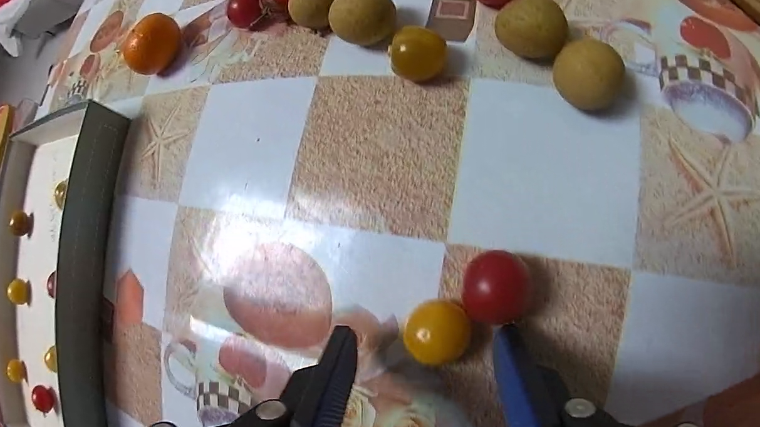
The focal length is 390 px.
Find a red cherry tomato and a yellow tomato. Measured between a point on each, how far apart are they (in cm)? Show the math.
Red cherry tomato: at (497, 277), depth ~ 10.9 cm
Yellow tomato: at (438, 327), depth ~ 11.4 cm
Difference in the image plane ~ 2.3 cm
Depth difference = 11.4 - 10.9 = 0.5 cm
Distance = sqrt(difference in the image plane**2 + depth difference**2) = sqrt(2.3**2 + 0.5**2) = 2.4 cm
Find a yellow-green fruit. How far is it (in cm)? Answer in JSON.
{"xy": [588, 73], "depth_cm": 10.9}
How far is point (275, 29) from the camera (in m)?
0.162
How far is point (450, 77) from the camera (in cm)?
14.0
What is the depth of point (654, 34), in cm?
12.4
